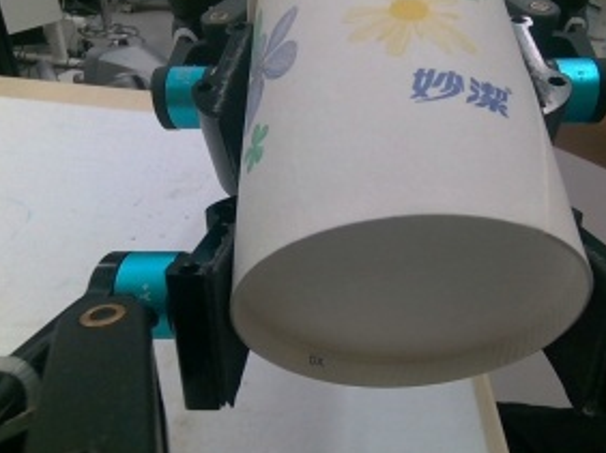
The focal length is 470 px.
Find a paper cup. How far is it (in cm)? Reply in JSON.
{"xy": [413, 280], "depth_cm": 7.0}
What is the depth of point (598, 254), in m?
0.080
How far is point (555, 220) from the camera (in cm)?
6.5
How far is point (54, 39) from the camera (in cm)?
235.7
